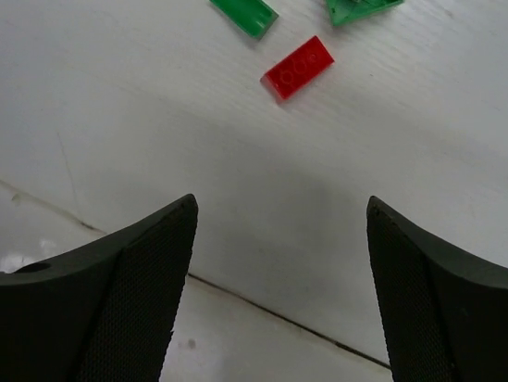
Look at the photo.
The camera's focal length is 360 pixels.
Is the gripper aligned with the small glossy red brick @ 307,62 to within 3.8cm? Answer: Yes
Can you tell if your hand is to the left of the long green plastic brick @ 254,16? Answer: No
